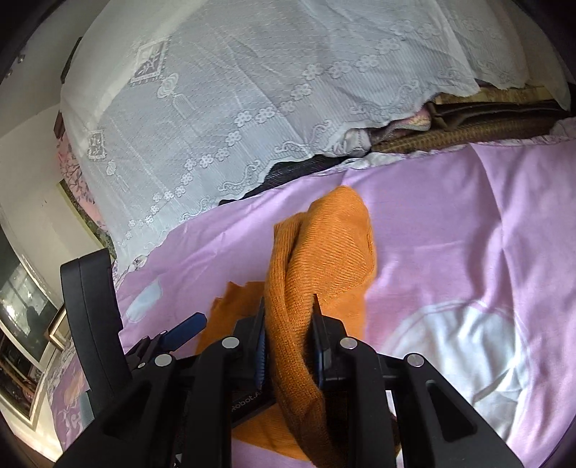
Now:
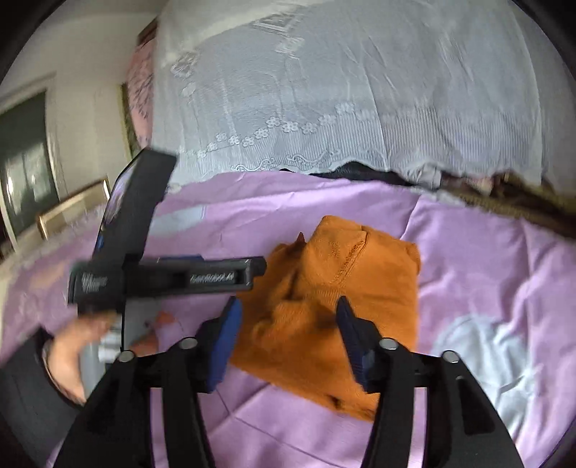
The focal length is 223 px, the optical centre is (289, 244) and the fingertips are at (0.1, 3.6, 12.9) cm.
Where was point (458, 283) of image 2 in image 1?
[404, 268]
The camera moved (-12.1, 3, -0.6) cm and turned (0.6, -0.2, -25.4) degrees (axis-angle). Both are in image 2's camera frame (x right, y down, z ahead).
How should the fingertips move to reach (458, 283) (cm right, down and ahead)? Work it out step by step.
Match in image 1: (404, 268)
Lens distortion: too large to triangulate
Estimated depth ~ 23.0 cm
Right of the camera ~ 22.4 cm
Down from the camera ~ 5.1 cm
From the fingertips = (right, down, depth) - fingertips = (22.4, 5.1, 23.0) - (0.1, 3.6, 12.9) = (22.3, 1.5, 10.1) cm
Between the fingers? no
